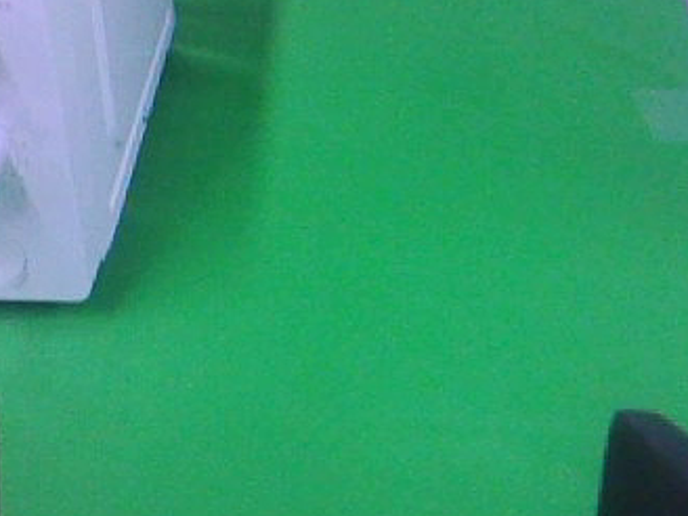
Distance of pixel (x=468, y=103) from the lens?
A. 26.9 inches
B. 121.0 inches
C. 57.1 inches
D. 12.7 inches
A. 26.9 inches
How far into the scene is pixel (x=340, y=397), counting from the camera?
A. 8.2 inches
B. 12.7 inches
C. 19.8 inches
C. 19.8 inches
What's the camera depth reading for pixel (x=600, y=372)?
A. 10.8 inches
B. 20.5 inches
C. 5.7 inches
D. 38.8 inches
B. 20.5 inches
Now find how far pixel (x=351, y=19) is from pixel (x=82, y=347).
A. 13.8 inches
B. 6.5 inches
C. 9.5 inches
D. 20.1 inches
A. 13.8 inches
